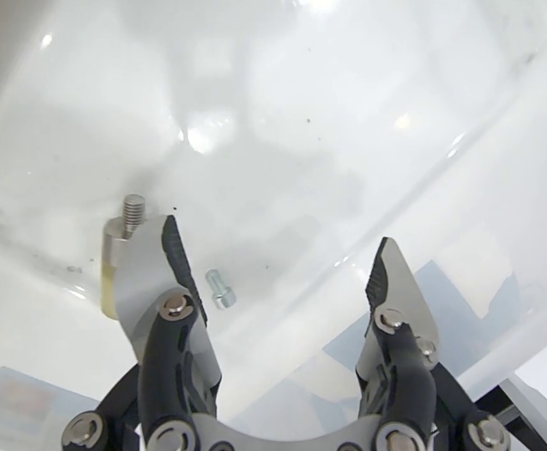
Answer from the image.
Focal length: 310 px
Input: Say the depth of the small silver screw at (220,289).
A. 17.5 centimeters
B. 174.3 centimeters
C. 37.7 centimeters
D. 81.1 centimeters
Output: A.
Input: Say the depth of the surface at (181,280).
A. 6.3 centimeters
B. 10.2 centimeters
Output: B.
Input: Say the depth of the surface at (381,216).
A. 68.0 centimeters
B. 17.6 centimeters
C. 34.6 centimeters
D. 9.0 centimeters
Output: B.
